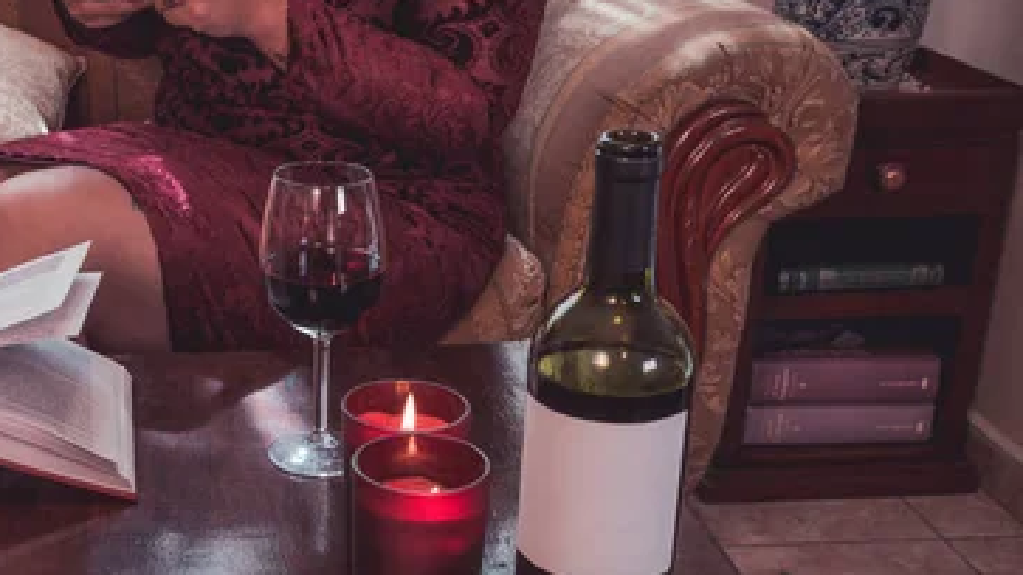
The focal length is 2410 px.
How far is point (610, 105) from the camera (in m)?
2.115
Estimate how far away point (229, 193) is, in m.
2.014
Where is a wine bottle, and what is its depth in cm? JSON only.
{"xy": [604, 469], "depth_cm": 118.1}
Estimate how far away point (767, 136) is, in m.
2.088
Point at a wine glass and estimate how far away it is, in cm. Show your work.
Position in the image: (319, 283)
Endpoints: (311, 477), (325, 162)
Span in the image = sqrt((325 - 311)**2 + (477 - 162)**2) = 315 px
Real span ~ 19.5 cm
Distance = focal length * real span / span in the image = 2410 * 19.5 / 315 = 149.2 cm
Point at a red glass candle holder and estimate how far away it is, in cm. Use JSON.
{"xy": [418, 545], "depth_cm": 128.8}
